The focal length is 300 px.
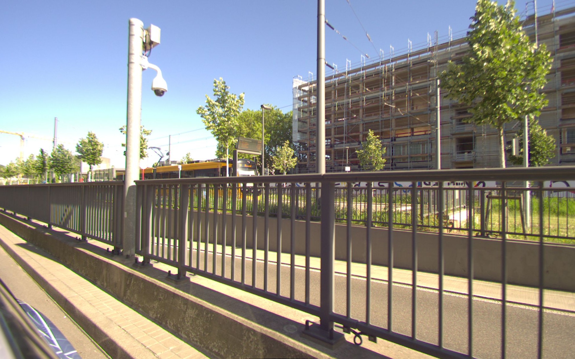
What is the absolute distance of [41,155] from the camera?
132ft

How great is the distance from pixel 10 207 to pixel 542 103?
1582 centimetres

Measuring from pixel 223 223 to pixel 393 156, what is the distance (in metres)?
36.9

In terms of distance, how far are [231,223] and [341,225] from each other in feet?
15.3

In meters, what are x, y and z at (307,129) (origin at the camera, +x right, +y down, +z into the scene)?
(4.39, -8.46, 53.60)

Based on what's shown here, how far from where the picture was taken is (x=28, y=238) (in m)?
7.05

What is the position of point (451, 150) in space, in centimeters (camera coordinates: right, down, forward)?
(2235, -358, 3971)

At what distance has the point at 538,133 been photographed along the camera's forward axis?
17.7 meters

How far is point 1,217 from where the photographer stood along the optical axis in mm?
10275

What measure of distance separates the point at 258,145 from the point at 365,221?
9.38 meters

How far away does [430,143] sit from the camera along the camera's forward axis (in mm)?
41423

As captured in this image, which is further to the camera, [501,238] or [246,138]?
[246,138]

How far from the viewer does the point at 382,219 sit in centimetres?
825

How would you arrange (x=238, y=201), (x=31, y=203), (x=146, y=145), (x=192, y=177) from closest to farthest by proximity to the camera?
(x=192, y=177) → (x=31, y=203) → (x=238, y=201) → (x=146, y=145)

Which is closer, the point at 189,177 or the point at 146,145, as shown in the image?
the point at 189,177

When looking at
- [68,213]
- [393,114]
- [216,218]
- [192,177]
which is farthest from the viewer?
[393,114]

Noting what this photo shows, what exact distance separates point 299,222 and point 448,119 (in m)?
38.9

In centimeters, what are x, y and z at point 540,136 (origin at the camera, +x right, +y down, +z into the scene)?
(1633, -259, 1895)

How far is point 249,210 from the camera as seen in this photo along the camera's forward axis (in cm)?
1138

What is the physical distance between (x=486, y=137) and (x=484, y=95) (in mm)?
36176

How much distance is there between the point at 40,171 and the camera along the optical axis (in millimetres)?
40054

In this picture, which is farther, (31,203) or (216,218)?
(216,218)

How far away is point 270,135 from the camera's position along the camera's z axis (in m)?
65.3
